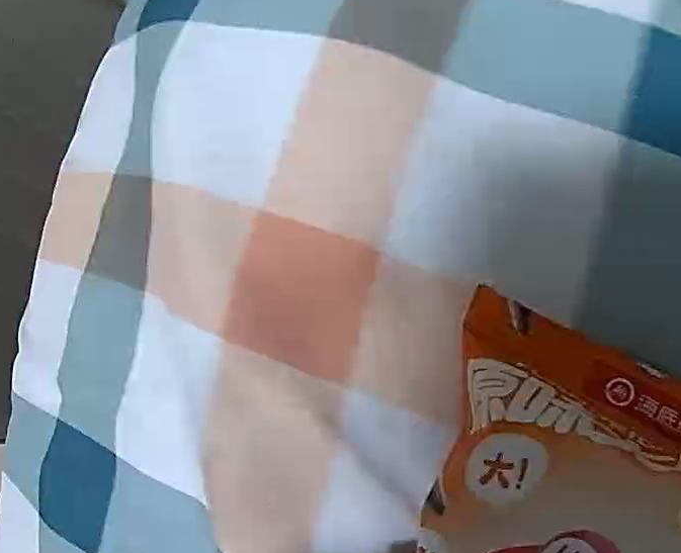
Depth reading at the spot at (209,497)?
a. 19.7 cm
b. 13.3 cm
b
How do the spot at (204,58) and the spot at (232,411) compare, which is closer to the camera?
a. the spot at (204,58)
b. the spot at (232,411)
b
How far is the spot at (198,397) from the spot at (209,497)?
2.2 cm.
